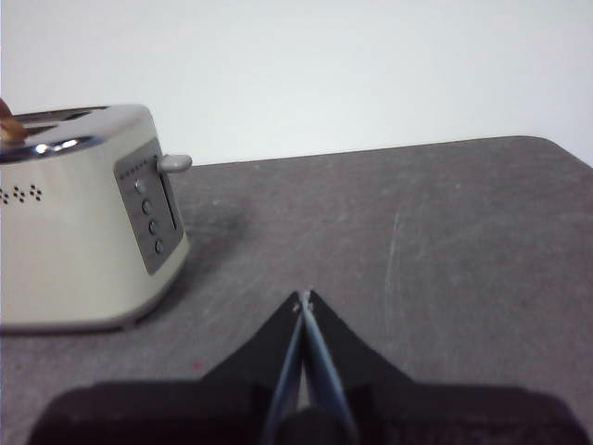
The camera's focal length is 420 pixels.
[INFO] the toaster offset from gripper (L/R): Left 17.4 cm.
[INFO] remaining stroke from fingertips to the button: 25.1 cm.
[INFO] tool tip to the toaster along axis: 20.2 cm.
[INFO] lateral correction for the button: Left.
